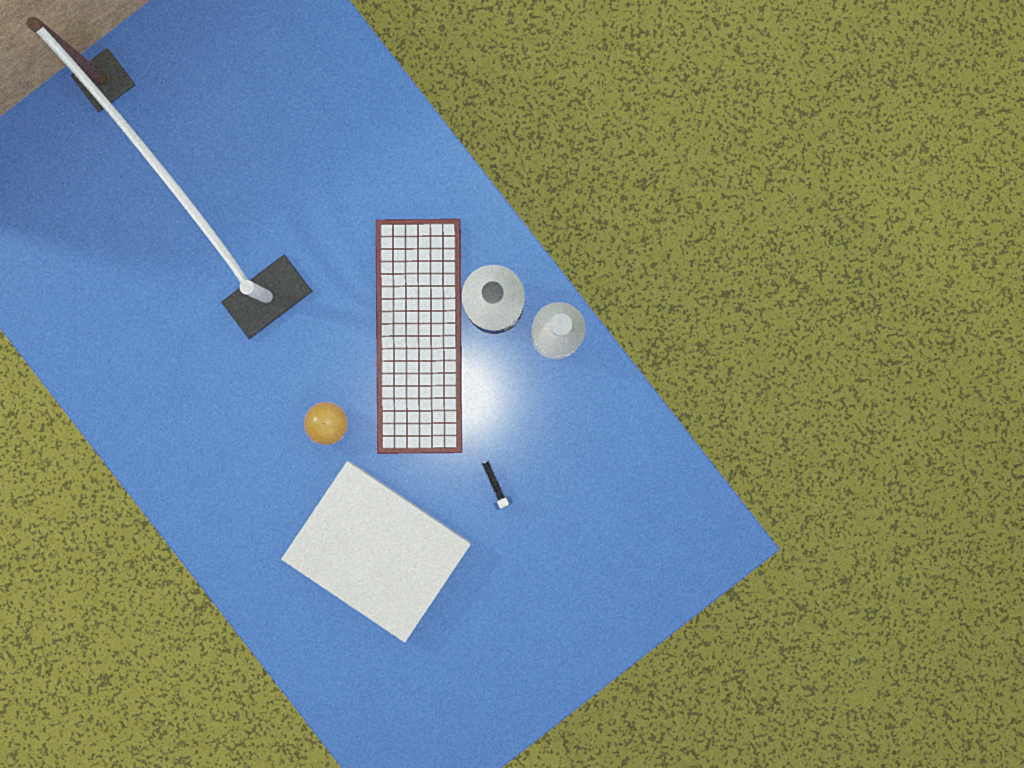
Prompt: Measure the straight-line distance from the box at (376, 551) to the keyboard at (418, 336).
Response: ~0.33 m

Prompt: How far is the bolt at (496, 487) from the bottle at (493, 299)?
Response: Somewhere around 0.40 m.

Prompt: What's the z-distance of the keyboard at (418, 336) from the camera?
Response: 2.65 m from the camera.

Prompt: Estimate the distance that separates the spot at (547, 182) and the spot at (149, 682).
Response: Estimated: 1.21 m.

